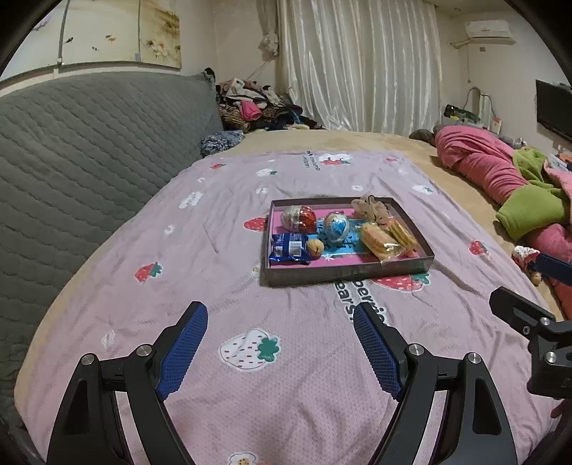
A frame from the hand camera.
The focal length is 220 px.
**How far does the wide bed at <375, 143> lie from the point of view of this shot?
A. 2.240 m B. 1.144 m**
B

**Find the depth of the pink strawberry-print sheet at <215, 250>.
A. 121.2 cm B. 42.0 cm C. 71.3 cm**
B

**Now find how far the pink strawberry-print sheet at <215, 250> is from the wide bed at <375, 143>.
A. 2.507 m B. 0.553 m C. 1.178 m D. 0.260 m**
C

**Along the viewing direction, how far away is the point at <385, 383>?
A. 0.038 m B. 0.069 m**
B

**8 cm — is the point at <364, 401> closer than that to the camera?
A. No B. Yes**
A

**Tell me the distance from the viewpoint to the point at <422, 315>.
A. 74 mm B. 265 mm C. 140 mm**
B

